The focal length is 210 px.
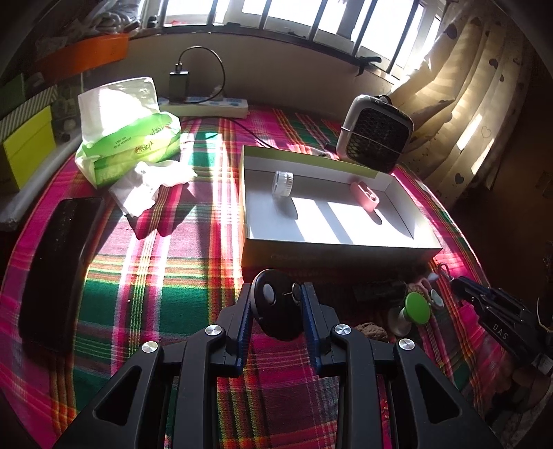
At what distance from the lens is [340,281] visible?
18.8 centimetres

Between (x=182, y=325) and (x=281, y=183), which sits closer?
(x=182, y=325)

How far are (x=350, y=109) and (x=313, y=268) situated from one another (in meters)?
0.275

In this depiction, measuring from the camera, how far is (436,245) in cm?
21.6

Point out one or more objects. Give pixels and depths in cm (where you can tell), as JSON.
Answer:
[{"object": "green tissue pack", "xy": [127, 135], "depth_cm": 20.1}, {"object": "white jar", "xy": [283, 182], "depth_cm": 22.5}, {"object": "open cardboard box", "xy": [331, 255], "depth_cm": 17.6}, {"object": "black case", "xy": [58, 269]}, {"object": "pink clip", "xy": [364, 194], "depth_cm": 26.7}]

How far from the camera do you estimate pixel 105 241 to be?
6.00 inches

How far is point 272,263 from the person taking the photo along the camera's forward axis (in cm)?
17.4

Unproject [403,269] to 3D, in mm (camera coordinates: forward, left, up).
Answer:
(218, -152, -41)

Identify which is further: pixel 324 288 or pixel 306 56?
pixel 306 56

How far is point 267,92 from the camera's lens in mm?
503

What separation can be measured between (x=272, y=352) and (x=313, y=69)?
25.50 inches

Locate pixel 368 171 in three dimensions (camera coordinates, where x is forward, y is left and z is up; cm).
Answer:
(28.8, -13.9, 9.5)

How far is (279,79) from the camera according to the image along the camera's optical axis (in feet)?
1.559

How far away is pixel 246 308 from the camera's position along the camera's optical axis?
0.311 ft

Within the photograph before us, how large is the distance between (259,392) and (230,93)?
2.076 ft

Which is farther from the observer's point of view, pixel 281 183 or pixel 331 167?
pixel 331 167

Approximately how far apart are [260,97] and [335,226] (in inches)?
19.05

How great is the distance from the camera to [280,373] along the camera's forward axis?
125mm
